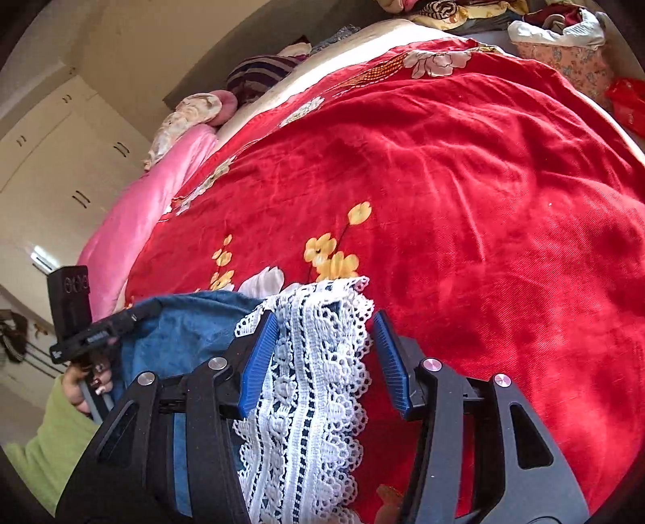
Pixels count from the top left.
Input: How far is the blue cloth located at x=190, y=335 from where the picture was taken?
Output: 0.190 m
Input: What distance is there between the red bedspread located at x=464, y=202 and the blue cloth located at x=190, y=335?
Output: 0.231 m
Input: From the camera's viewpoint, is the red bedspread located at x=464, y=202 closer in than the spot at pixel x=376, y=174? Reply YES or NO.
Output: YES
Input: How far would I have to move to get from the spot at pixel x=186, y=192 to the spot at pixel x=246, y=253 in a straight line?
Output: 0.532 m
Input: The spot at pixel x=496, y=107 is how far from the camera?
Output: 0.131 m
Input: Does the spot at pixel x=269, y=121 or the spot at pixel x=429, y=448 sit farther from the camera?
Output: The spot at pixel x=269, y=121
